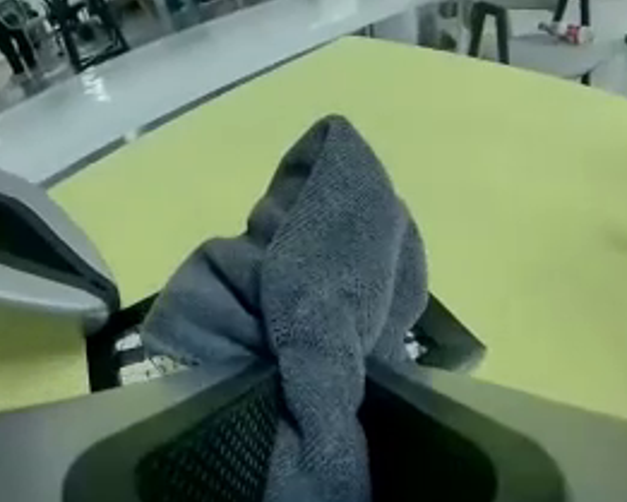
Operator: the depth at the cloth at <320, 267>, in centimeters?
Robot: 10.4
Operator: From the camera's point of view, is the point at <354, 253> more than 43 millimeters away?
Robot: yes
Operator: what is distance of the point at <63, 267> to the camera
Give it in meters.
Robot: 0.159
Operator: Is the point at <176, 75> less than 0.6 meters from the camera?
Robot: no
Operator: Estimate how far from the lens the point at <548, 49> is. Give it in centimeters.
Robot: 99.4
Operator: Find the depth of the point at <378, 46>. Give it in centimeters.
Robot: 39.0
